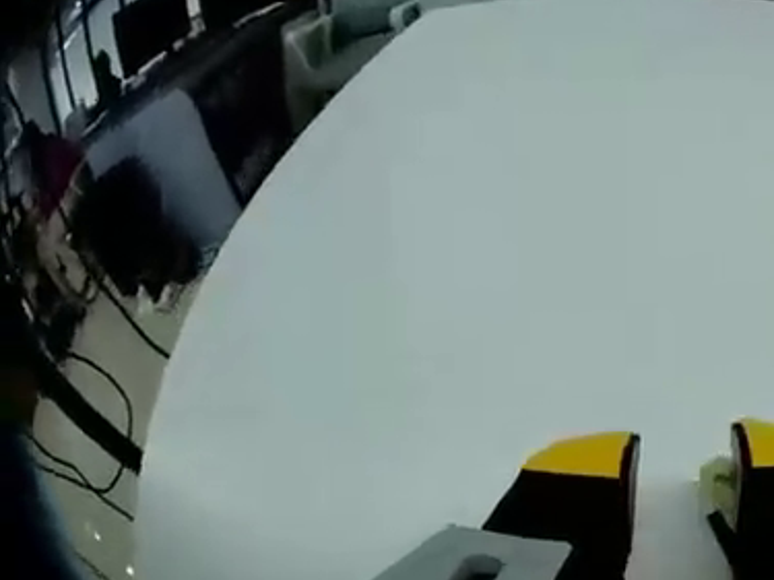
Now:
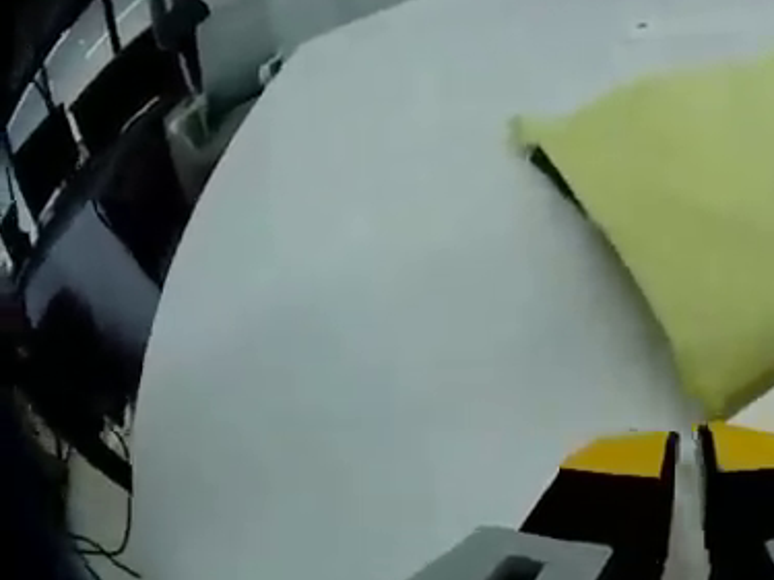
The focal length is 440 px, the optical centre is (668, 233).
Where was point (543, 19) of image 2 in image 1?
[736, 103]
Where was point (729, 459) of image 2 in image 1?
on the gripper
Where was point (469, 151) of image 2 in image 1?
[602, 421]
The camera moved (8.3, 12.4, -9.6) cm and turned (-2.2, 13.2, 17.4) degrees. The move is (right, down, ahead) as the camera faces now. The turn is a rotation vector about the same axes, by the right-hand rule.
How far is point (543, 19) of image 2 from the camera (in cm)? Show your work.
In image 1: (736, 103)
Lens distortion: too large to triangulate
Estimated depth: about 45.3 cm
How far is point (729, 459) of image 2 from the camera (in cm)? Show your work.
In image 1: it moves with the camera, so can't triangulate
Estimated depth: about 8.9 cm
